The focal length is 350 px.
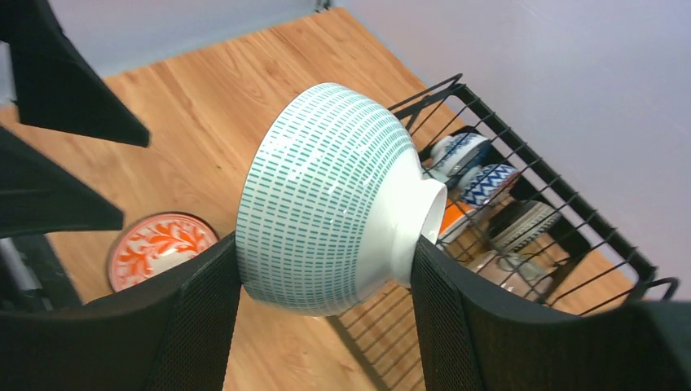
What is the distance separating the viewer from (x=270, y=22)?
0.778m

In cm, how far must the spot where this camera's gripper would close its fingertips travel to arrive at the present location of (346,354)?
36.2

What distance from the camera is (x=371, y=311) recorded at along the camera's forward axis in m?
0.492

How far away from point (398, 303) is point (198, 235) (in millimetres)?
292

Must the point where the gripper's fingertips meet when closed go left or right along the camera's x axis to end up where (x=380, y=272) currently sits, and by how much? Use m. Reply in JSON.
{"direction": "right", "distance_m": 0.020}

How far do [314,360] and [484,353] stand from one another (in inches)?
16.67

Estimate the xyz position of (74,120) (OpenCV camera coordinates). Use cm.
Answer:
(-18.0, -4.9, 23.3)

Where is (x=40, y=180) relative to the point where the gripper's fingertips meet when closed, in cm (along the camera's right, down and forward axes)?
(-12.8, -2.5, 0.5)

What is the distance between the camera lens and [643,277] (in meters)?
0.325

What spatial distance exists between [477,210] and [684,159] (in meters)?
0.296

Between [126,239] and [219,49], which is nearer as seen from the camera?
[126,239]

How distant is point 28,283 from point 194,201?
0.679 ft

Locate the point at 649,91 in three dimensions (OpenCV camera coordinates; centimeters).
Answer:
(43.3, -14.4, 48.9)

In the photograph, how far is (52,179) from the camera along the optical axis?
156mm

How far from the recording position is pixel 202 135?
1.868ft

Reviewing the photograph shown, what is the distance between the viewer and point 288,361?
43.7 cm

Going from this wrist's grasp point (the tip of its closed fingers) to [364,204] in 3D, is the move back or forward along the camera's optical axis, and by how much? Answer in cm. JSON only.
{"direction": "back", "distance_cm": 2.6}

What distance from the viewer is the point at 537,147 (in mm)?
649

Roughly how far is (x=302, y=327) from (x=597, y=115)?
0.554 metres

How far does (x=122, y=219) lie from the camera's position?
18.0 cm

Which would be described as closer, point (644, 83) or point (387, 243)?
point (387, 243)

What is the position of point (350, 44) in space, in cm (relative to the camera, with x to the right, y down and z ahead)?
(1.9, -33.0, 77.4)

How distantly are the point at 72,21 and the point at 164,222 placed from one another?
0.383m

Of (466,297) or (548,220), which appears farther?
(548,220)

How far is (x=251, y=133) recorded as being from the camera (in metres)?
0.595

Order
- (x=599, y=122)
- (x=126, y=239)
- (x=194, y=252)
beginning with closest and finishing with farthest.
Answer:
(x=126, y=239) → (x=194, y=252) → (x=599, y=122)

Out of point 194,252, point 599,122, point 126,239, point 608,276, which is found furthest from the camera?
point 608,276
